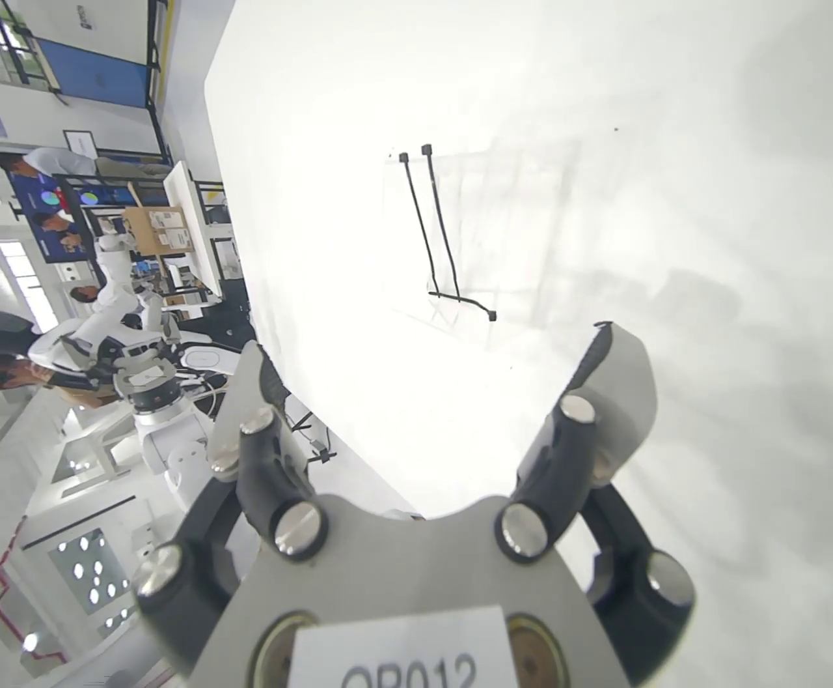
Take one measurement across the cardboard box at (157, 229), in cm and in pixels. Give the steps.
Actual size ≈ 23.1 cm
Edge pixels: (157, 207), (157, 255)
Size in the image = 255 − 207 = 48 px
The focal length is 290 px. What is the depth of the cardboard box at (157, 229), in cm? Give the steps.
Distance from the camera = focal length × actual size / size in the image = 290 × 23.1 / 48 = 139.6 cm
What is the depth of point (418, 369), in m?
0.267
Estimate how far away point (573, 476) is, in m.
0.063
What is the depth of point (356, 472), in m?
2.395
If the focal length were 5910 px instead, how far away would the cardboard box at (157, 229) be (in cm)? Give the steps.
Distance from the camera = focal length × actual size / size in the image = 5910 × 23.1 / 48 = 2844.2 cm
